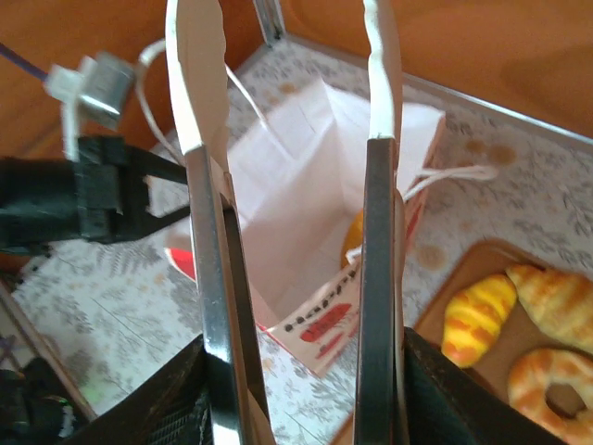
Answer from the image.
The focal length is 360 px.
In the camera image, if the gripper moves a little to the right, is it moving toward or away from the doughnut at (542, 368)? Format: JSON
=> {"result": "toward"}
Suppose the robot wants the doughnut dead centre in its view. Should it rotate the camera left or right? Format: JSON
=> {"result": "right"}
